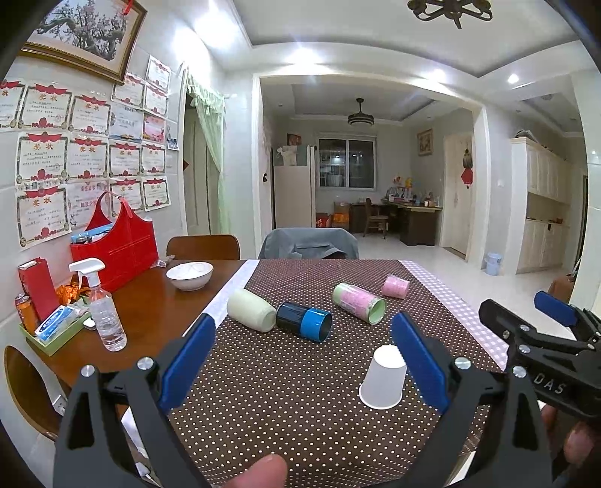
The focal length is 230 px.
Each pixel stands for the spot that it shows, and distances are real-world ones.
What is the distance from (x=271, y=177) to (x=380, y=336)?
3904mm

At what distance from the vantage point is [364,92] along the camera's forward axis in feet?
9.967

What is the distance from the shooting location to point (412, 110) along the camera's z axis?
3452 millimetres

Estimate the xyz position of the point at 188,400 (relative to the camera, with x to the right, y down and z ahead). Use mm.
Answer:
(-183, 242, 283)

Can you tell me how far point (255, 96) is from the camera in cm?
218.3

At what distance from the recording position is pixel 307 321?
447 millimetres

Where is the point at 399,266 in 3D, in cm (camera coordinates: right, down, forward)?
(39.5, 6.1, 87.1)

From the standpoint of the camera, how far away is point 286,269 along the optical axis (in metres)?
0.873

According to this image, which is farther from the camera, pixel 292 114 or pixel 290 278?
pixel 292 114

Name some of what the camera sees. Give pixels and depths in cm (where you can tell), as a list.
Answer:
- white bowl (190, 276)
- small pink cup (395, 286): 60.7 cm
- dark blue cup (303, 321): 44.9 cm
- green-and-pink cup (359, 302): 51.6 cm
- cream cup (251, 310): 47.8 cm
- white paper cup (384, 377): 27.0 cm

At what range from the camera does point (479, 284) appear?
83.62 inches

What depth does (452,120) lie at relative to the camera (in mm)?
2937

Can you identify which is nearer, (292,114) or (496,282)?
(496,282)

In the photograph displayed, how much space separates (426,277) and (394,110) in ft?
14.173

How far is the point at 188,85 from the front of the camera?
1.307 m

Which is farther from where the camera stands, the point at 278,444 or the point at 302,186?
the point at 302,186

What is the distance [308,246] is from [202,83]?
1804mm

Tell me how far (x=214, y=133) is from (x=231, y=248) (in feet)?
5.016
